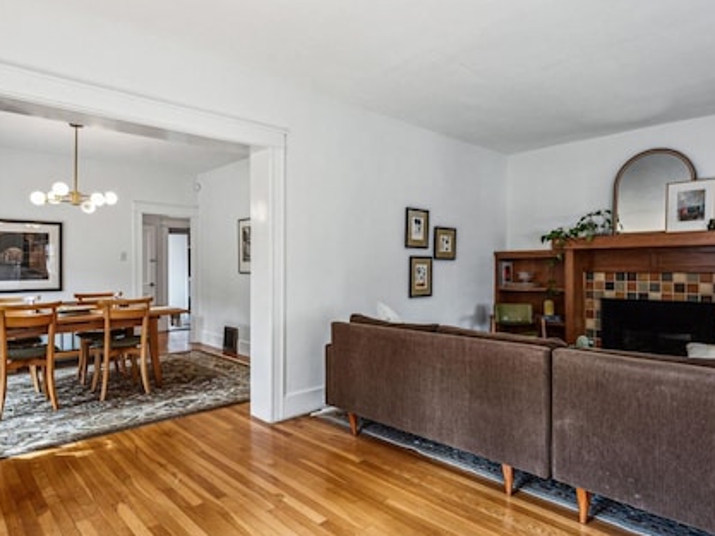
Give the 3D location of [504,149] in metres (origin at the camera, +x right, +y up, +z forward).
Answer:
(1.79, 1.42, 5.72)

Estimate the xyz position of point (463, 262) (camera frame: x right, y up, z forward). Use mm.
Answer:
(1223, 54, 5411)

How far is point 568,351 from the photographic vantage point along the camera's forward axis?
2234 mm

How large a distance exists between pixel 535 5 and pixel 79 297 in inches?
209

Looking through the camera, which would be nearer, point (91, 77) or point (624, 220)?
point (91, 77)

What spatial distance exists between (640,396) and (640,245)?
122 inches

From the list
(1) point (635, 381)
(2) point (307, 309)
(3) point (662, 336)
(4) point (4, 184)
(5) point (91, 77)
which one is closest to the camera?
(1) point (635, 381)

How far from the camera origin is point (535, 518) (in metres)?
2.23

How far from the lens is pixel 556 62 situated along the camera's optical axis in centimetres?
330

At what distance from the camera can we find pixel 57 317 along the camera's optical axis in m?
4.10

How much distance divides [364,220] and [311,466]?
7.26ft

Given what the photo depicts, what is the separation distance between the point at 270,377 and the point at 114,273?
13.2 feet

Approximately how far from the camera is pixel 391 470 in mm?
2786

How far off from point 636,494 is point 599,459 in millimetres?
188

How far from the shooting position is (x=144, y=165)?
6.77 meters

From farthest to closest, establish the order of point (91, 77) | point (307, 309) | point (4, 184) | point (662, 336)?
point (4, 184)
point (662, 336)
point (307, 309)
point (91, 77)

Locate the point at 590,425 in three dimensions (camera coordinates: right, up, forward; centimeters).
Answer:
(107, -72, 213)

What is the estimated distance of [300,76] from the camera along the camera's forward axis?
365 cm

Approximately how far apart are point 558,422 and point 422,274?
2.73 meters

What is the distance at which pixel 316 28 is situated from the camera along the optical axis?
2908 mm

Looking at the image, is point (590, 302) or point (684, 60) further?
point (590, 302)

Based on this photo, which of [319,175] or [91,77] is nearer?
[91,77]

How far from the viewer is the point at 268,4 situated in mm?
2657
